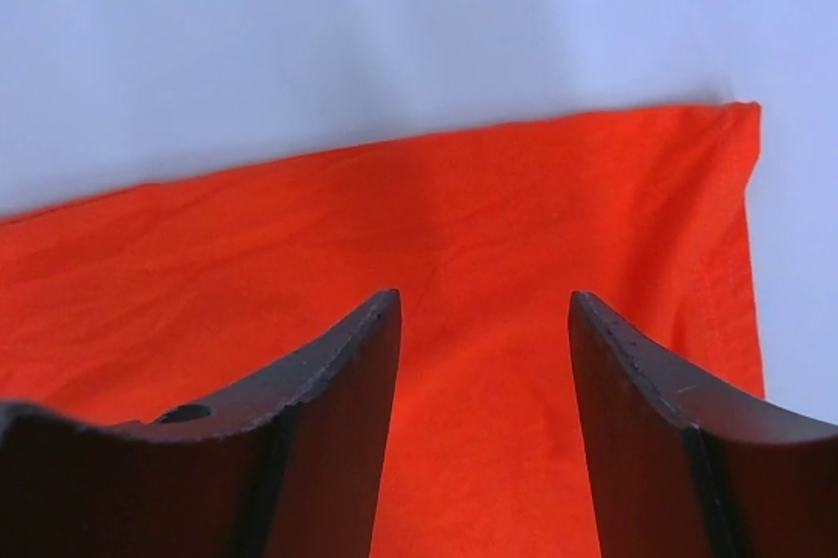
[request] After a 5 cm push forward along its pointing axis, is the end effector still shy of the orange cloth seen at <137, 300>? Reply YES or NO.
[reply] YES.
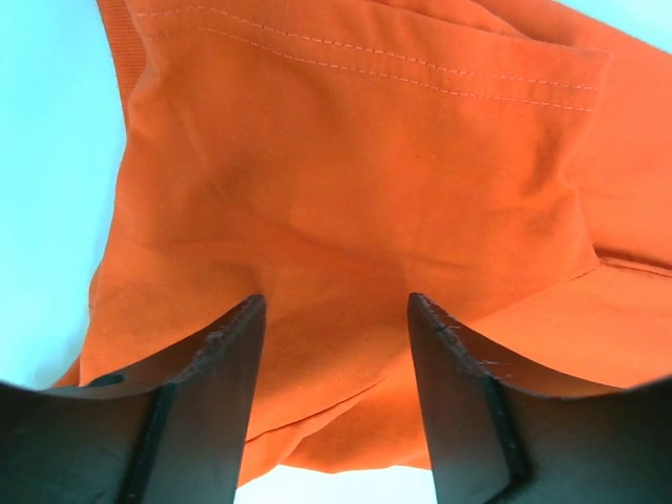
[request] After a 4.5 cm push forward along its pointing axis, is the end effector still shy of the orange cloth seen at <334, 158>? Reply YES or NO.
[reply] NO.
